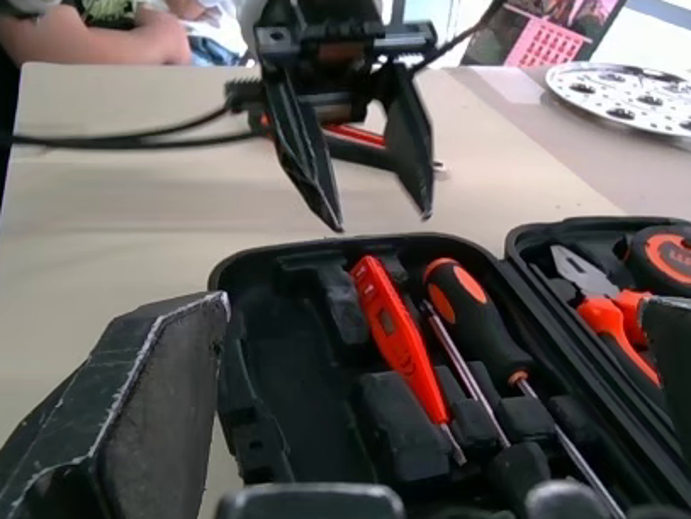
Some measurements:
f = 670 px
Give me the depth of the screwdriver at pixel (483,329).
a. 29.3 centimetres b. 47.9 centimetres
a
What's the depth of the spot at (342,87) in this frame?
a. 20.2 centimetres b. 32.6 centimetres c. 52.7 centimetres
b
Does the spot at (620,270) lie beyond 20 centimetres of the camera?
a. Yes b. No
a
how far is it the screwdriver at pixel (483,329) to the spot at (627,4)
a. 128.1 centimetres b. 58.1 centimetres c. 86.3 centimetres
c
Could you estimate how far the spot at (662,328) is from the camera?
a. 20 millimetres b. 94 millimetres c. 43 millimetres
b
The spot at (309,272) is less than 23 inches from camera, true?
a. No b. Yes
b
